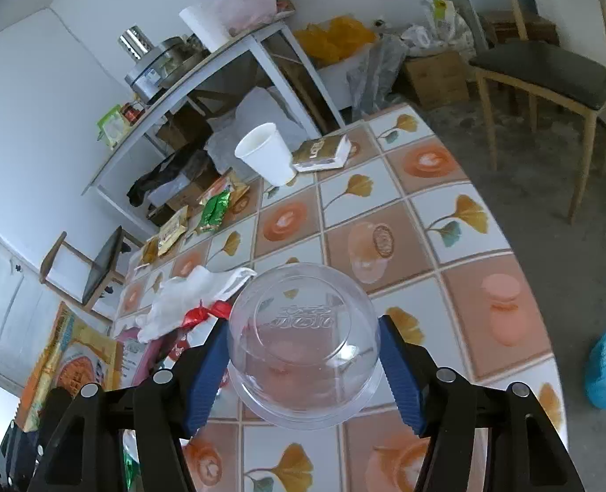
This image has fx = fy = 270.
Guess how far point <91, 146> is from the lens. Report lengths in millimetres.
1527

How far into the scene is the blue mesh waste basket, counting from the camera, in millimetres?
Not found.

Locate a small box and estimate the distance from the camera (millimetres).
<322, 151>, 363mm

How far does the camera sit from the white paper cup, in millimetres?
362

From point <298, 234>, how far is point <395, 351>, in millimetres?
244

